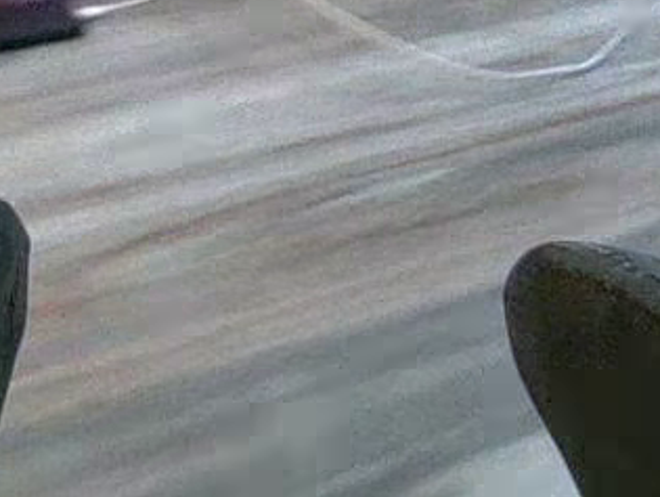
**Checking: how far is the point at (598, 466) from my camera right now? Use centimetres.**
9.2

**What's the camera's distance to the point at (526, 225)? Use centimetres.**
30.4

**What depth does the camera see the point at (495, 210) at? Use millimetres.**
313

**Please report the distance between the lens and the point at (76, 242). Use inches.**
11.6

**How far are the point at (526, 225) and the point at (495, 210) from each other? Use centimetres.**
1.4

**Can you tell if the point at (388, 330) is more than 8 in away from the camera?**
Yes

